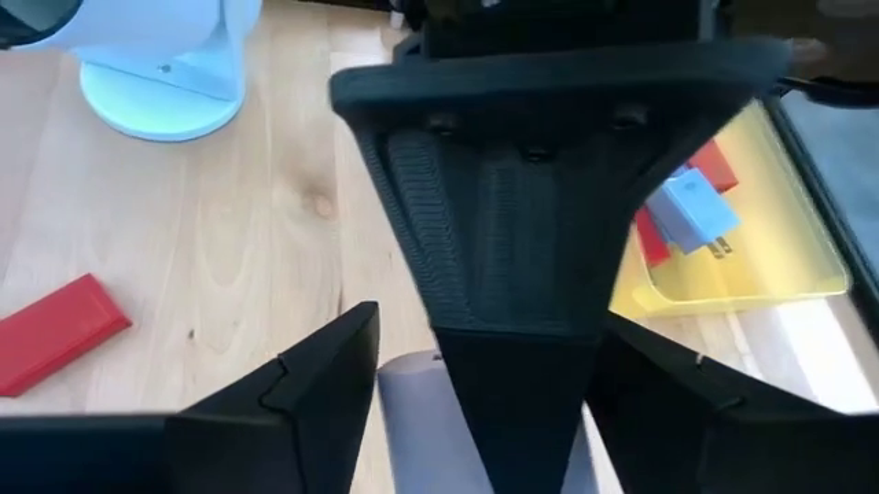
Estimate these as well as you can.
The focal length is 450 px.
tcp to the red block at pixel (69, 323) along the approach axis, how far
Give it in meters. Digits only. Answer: 0.112
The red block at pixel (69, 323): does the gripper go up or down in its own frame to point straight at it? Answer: down
